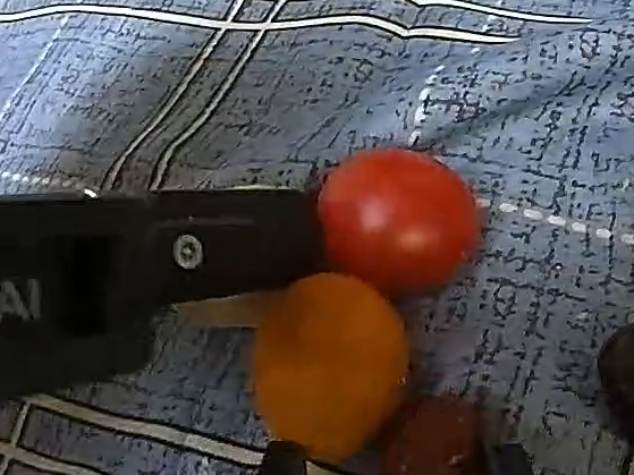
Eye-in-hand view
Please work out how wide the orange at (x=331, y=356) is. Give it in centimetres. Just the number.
2.7
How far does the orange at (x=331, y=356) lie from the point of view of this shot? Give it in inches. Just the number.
4.6
